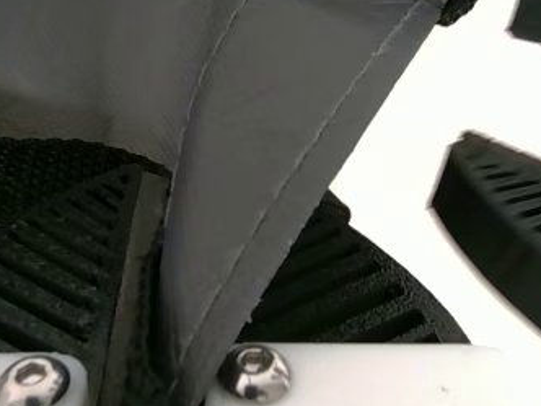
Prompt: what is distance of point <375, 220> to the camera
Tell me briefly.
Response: The depth of point <375, 220> is 16.8 in.

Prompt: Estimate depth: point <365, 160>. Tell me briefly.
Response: Relative to the camera, point <365, 160> sits at a depth of 17.0 in.

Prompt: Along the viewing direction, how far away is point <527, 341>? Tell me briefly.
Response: Relative to the camera, point <527, 341> sits at a depth of 18.5 in.

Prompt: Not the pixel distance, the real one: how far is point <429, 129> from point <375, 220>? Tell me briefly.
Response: From point <429, 129> to point <375, 220> it is 3.4 in.

